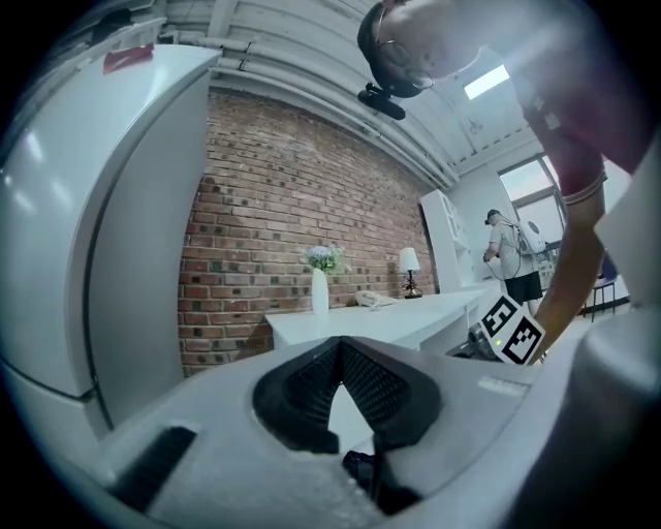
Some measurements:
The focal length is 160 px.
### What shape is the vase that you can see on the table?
The vase is tall and slender, roughly like a cylinder.

### camera-to-spot at <286, 249> minus camera-to-spot at <216, 337>?
26.2 centimeters

### Depth of the spot at <392, 135> minus depth of the spot at <349, 118>?
20.0 centimeters

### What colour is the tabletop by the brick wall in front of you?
White

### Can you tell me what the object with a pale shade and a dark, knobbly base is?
A table lamp

### Pick the nearer of the lamp at <410, 265> and the white vase at <319, 292>.
the white vase

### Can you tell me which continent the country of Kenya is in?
Kenya is in Africa.

